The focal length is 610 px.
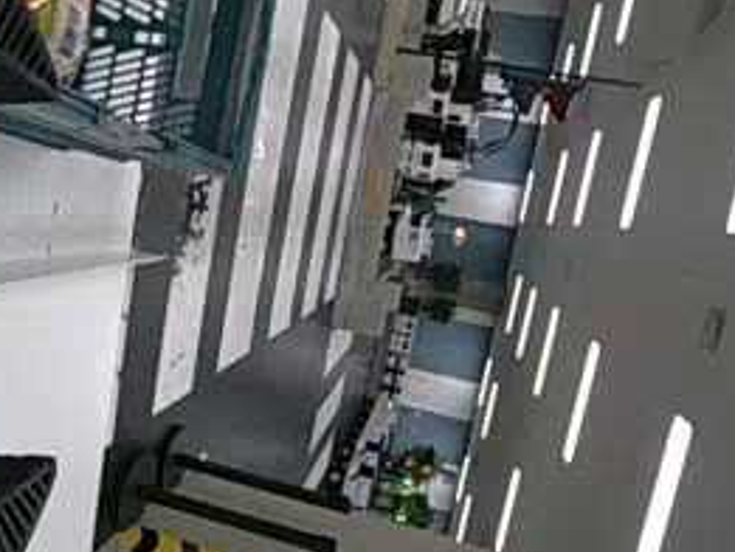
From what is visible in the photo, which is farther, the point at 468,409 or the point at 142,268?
the point at 468,409

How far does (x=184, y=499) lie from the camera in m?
2.42

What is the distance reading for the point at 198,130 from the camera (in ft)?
1.50

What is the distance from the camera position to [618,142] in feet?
24.05

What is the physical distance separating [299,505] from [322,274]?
287.9 centimetres

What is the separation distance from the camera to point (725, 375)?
12.130 ft

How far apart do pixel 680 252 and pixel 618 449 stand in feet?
5.29

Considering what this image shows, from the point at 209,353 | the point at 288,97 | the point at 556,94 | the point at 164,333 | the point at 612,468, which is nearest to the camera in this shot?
the point at 164,333

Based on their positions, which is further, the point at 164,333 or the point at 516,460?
the point at 516,460

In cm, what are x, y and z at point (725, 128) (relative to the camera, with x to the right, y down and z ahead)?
(240.4, -100.9, 448.8)

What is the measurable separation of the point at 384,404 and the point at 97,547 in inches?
464.89

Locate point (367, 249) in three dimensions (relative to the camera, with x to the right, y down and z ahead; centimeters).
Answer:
(-3.0, -31.4, 724.3)

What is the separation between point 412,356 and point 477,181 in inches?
182.67

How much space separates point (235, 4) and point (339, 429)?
9.76 metres

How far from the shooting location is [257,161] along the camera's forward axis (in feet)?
10.72

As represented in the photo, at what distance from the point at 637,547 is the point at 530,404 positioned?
186.24 inches

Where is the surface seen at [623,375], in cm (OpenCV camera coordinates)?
(211.1, 83.9, 541.1)

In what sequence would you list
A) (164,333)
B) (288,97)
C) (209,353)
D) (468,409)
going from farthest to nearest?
(468,409), (288,97), (209,353), (164,333)

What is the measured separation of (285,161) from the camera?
12.443 ft

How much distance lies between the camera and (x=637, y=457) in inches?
184.33

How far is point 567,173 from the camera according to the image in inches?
403.18

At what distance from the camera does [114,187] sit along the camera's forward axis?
1.902 feet
